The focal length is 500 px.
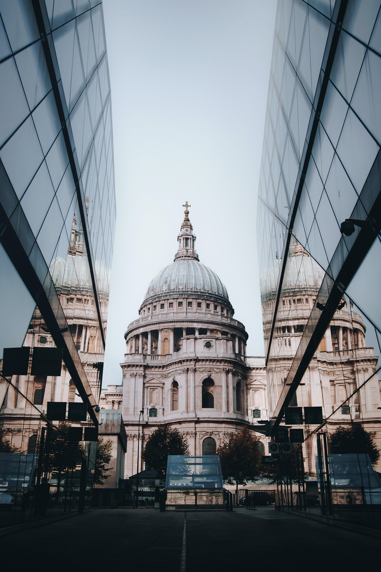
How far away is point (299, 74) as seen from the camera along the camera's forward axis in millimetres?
15625

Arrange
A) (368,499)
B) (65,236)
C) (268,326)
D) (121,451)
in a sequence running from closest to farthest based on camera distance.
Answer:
(368,499)
(65,236)
(268,326)
(121,451)

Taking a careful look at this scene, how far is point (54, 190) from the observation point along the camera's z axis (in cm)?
1492

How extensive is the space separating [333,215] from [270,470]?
57.9m

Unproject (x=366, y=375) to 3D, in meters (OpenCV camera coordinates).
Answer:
(3.90, 1.99, 11.20)

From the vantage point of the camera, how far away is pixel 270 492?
60969 millimetres

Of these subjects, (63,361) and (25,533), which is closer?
(25,533)

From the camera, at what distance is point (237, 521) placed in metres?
17.8

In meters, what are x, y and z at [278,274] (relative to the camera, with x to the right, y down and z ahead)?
(4.69, -0.61, 26.97)

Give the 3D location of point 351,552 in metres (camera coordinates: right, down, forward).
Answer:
(2.59, 4.29, 8.12)

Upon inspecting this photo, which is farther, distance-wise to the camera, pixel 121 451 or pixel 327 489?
pixel 121 451

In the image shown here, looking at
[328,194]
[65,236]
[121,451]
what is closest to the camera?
[328,194]

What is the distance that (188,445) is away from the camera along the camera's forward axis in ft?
249

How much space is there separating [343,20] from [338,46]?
0.72 metres

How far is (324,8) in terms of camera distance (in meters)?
11.6

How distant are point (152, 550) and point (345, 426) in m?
6.30

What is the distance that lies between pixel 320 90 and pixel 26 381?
10.4 m

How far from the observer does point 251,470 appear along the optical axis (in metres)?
65.9

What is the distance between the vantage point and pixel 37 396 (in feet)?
48.5

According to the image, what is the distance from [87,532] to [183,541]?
3.16m

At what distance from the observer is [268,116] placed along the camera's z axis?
81.3 ft

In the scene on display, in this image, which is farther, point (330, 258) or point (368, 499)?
point (330, 258)

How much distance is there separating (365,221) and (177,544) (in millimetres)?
7518
